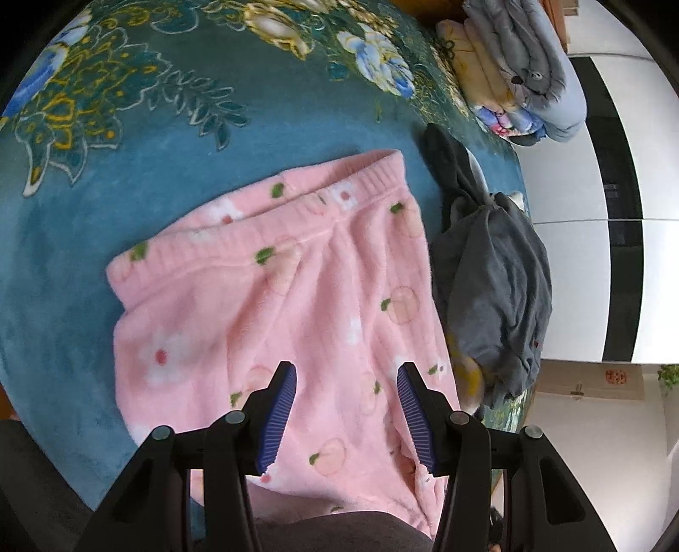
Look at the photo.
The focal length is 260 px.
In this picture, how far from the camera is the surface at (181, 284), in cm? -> 12.5 cm or so.
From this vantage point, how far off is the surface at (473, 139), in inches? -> Estimated at 22.6 in.
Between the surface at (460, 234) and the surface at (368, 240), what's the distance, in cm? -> Straight line: 19.7 cm.
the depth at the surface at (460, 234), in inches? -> Estimated at 13.8 in.
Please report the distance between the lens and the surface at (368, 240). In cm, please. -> Estimated at 23.0 cm.
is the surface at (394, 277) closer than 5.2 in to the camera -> no
